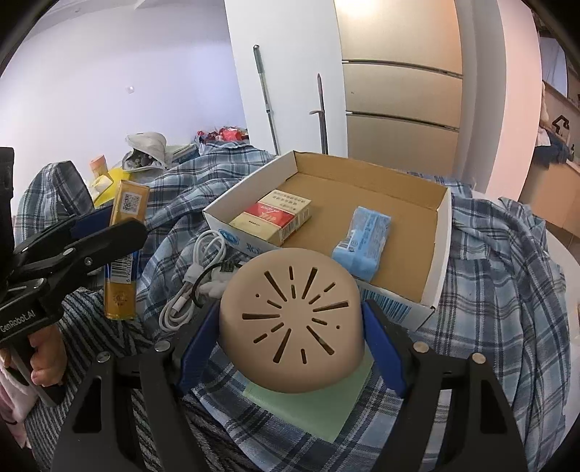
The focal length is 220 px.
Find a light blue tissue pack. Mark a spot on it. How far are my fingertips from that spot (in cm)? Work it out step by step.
Where the fingertips would meet: at (290, 303), depth: about 12.9 cm
Light blue tissue pack: at (359, 251), depth: about 18.5 cm
Forward = object depth - fingertip depth = 18.5 - 12.9 = 5.6 cm
Right of the fingertips: about 5.9 cm
Down from the fingertips: about -2.9 cm
Straight-line distance = sqrt(forward^2 + right^2 + down^2) = sqrt(5.6^2 + 5.9^2 + (-2.9)^2) = 8.6 cm
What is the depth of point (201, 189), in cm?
31.8
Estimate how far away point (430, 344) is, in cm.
13.7
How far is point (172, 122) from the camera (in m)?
2.21
